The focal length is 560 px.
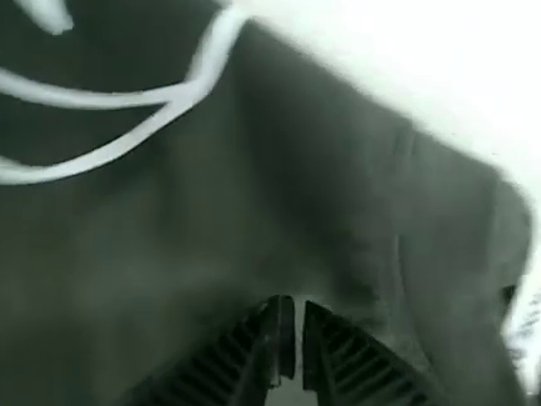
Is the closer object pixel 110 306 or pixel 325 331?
pixel 325 331

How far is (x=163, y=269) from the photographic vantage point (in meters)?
0.144

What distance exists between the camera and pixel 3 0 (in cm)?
13.5

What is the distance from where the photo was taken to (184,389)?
0.327 feet

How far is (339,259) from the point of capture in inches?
5.40

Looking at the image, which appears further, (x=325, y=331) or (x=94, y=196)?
(x=94, y=196)

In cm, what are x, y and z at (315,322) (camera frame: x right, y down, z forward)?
(1.0, 2.7, 12.3)

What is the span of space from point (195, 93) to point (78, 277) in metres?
0.055

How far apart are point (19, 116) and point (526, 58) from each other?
4.74 inches

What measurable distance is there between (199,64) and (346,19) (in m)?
0.036

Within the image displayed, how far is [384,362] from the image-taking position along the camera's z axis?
0.347 feet

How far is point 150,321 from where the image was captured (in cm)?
14.6

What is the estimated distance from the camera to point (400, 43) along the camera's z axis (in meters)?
0.135

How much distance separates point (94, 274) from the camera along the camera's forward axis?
14.5cm

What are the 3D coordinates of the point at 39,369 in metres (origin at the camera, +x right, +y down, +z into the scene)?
(-0.058, 0.042, 0.147)

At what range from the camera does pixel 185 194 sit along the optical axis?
14.1 centimetres

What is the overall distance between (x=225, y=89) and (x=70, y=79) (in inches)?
1.38

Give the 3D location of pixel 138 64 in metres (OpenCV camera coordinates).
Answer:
(-0.030, -0.031, 0.134)

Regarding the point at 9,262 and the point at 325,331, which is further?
the point at 9,262

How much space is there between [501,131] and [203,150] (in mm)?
73

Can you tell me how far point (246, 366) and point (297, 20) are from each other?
0.080 m
